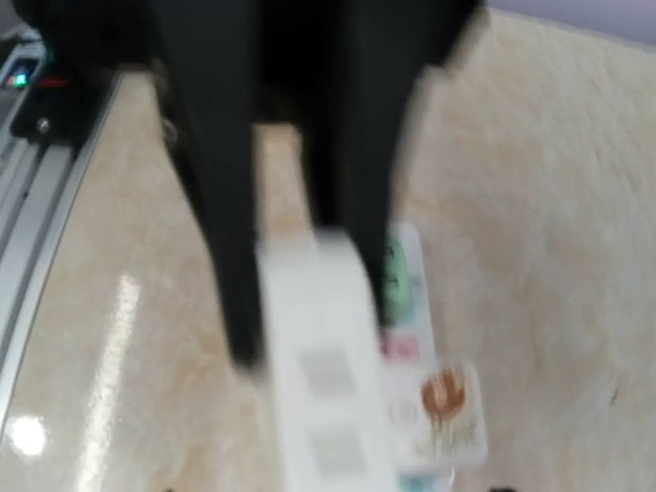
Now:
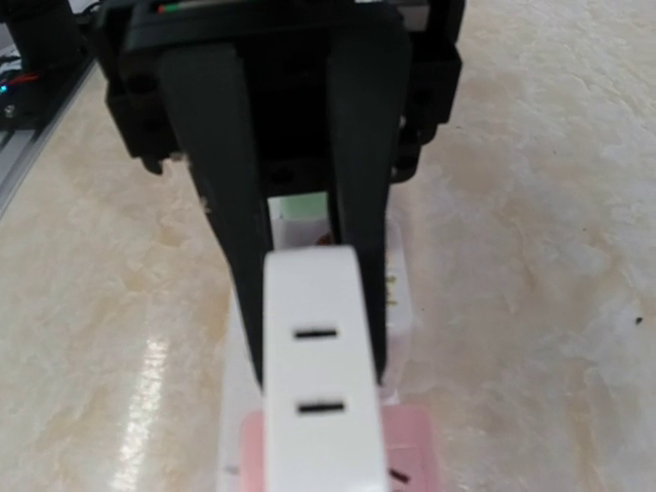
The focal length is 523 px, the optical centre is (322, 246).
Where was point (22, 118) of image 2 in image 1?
[57, 134]
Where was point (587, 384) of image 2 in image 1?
[573, 449]
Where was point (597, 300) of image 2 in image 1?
[586, 378]
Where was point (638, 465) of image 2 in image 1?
out of view
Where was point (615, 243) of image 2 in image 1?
[605, 325]
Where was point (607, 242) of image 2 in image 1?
[599, 324]
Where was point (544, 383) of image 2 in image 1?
[543, 448]
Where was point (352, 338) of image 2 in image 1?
moved
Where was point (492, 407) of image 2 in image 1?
[505, 466]
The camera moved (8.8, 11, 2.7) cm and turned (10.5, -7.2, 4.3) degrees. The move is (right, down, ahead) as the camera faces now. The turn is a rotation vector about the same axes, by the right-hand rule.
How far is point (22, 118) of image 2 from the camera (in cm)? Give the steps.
Match in image 1: (57, 134)
Lens distortion: too large to triangulate
Estimated depth ~ 40.7 cm
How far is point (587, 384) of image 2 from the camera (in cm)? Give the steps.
Match in image 1: (573, 449)
Lens distortion: too large to triangulate
Estimated depth ~ 24.6 cm
